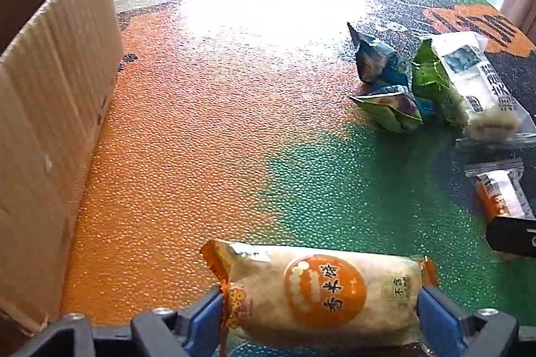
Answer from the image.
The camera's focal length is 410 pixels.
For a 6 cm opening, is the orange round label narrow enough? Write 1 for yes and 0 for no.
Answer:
1
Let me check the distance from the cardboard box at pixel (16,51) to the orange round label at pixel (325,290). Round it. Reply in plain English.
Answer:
approx 14 cm
